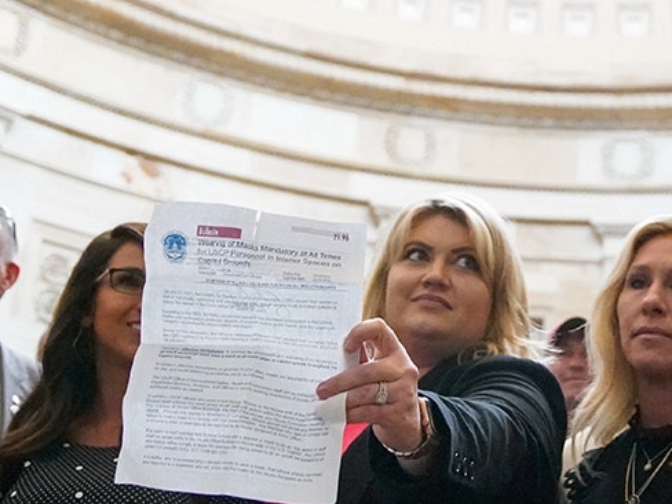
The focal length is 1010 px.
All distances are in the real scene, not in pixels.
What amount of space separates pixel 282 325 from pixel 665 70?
1320 cm

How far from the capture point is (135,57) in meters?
13.0

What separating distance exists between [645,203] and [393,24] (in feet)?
14.9

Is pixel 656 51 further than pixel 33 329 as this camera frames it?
Yes

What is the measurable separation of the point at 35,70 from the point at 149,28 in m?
1.48

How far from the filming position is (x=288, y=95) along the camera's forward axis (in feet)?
44.4

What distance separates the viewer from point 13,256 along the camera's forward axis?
5.92 metres

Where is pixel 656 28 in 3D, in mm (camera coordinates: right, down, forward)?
(4779, -3351, 14695)

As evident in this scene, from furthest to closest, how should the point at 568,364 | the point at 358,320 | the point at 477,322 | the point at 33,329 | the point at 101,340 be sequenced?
the point at 33,329 → the point at 568,364 → the point at 101,340 → the point at 477,322 → the point at 358,320

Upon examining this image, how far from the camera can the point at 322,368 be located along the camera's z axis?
1.99m

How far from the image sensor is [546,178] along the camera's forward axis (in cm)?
1341

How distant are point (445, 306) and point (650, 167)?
1148 centimetres

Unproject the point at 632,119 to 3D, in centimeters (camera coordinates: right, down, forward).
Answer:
(406, -183, 1348)

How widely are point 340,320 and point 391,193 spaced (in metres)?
11.1

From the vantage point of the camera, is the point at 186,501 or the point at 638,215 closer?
the point at 186,501

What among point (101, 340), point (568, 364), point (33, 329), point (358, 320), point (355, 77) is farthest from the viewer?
point (355, 77)

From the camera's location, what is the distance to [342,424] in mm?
1970

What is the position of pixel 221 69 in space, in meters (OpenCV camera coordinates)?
(-1.43, -2.32, 13.33)

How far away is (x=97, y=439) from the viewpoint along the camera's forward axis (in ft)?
9.76

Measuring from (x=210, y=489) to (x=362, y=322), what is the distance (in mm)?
432

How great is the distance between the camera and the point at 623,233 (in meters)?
12.8

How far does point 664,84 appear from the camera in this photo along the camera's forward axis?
13427 mm

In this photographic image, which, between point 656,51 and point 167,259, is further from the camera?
point 656,51
